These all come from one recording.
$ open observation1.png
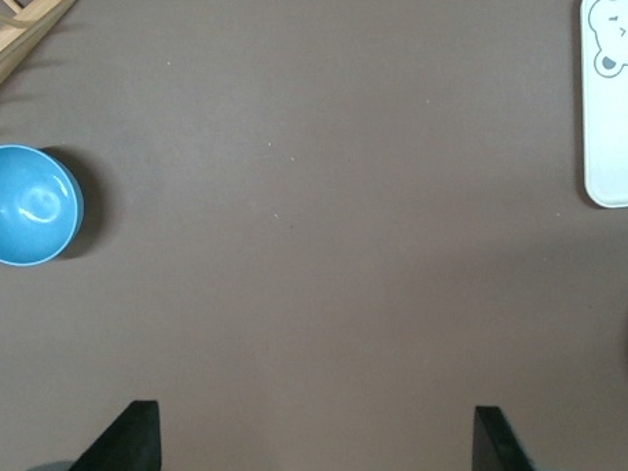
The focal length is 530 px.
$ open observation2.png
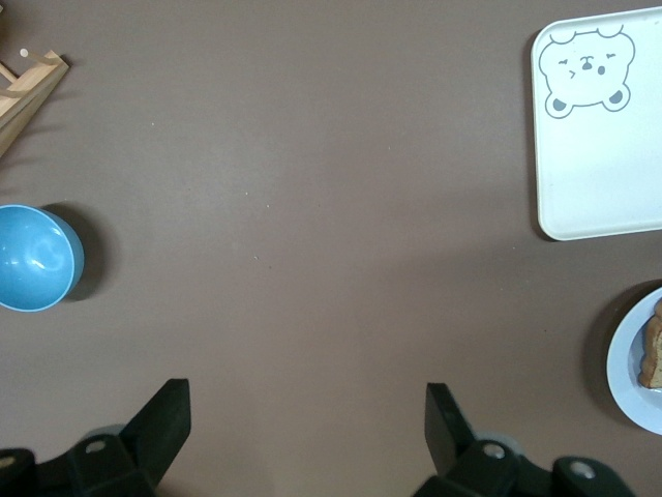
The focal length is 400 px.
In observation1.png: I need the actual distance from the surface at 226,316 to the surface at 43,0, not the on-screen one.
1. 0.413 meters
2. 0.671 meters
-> 1
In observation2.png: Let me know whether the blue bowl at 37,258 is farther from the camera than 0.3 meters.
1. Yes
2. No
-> 1
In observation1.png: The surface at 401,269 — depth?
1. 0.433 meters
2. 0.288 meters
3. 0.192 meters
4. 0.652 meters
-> 4
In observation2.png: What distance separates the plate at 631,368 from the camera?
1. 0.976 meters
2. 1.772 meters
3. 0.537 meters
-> 3
